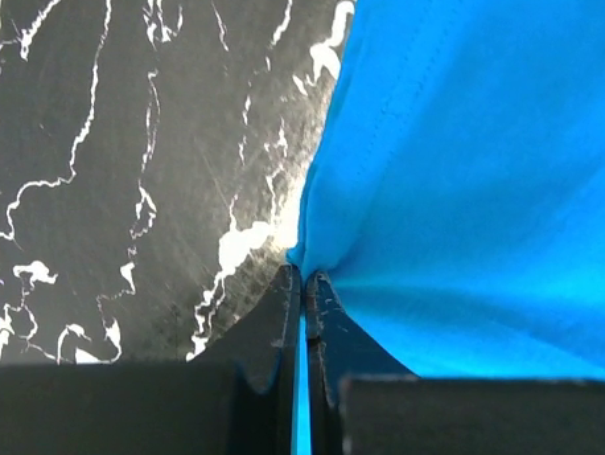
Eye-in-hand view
depth at pixel (71, 353) (cm) = 23.5
pixel (161, 341) rearward offset from pixel (378, 128) (cm) = 7.1
camera range to pixel (276, 102) (cm) = 15.4
3D distance between pixel (378, 128) and pixel (71, 353) (cm) = 17.8
distance camera to pixel (329, 148) (cm) = 14.9
larger camera distance pixel (119, 132) or pixel (264, 449) = pixel (119, 132)
